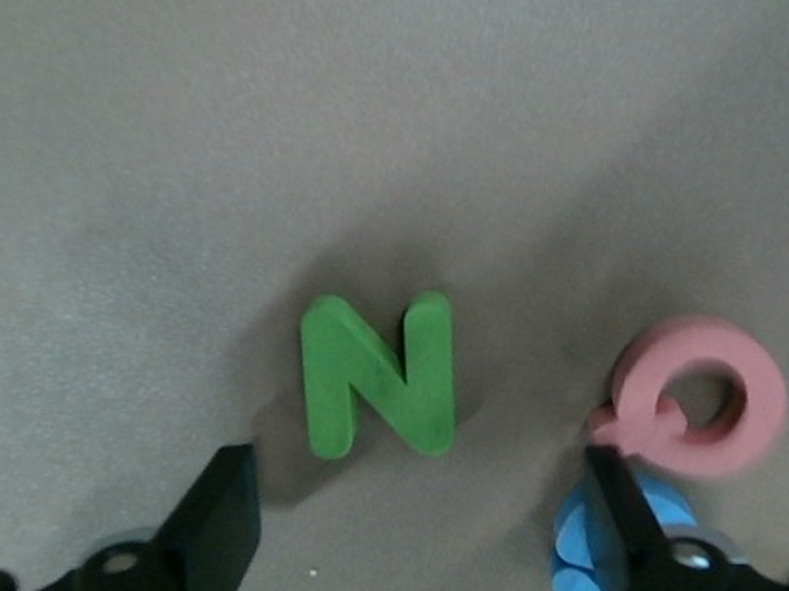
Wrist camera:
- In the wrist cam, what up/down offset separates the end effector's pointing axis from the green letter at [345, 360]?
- 30mm up
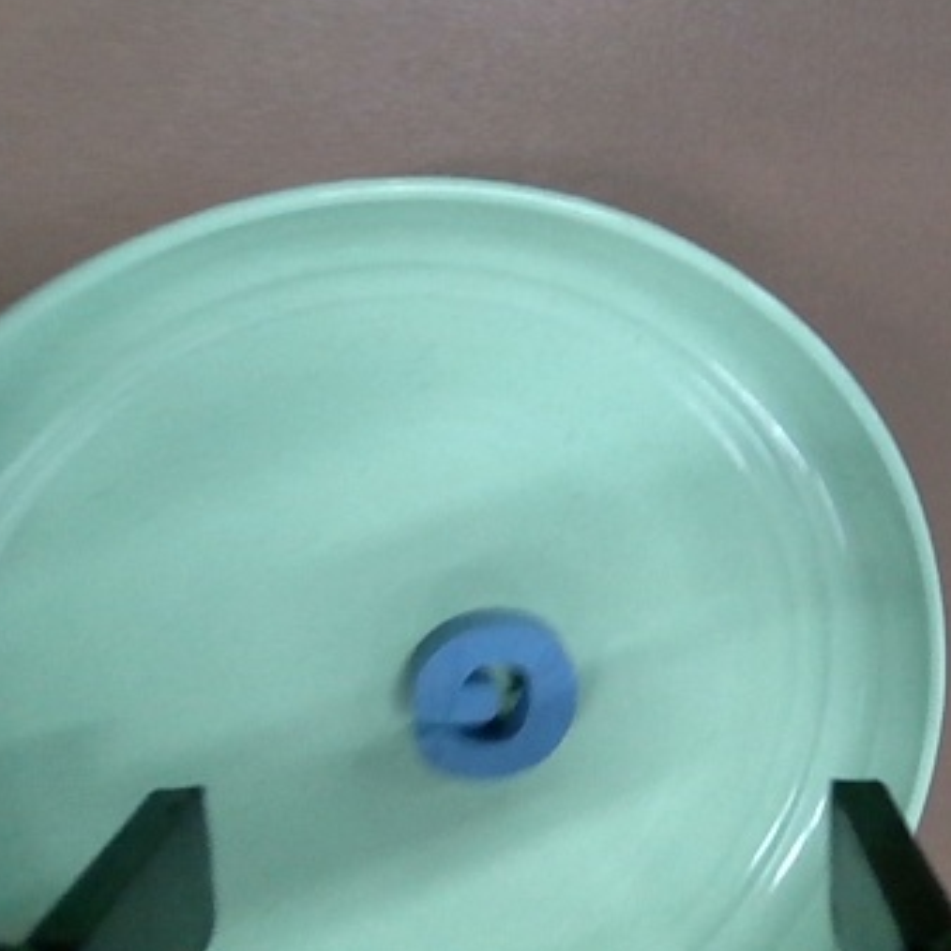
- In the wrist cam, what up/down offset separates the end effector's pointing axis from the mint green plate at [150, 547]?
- 34mm up
